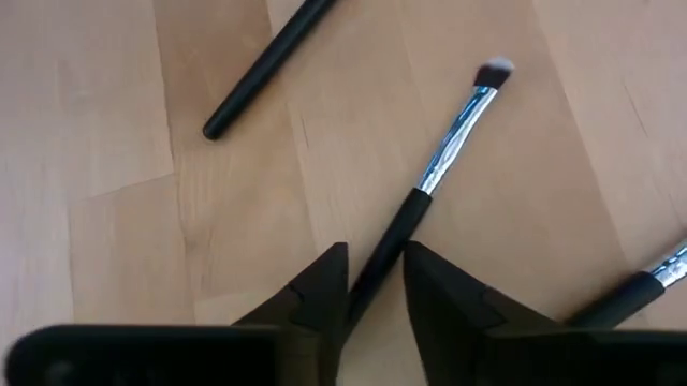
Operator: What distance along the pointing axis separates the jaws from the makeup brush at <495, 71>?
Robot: 3.0cm
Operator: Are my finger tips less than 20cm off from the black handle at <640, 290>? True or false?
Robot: true
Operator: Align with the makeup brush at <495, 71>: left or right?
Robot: right
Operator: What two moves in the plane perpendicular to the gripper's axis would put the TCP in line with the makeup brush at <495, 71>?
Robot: 4.1cm to the right, 5.5cm up
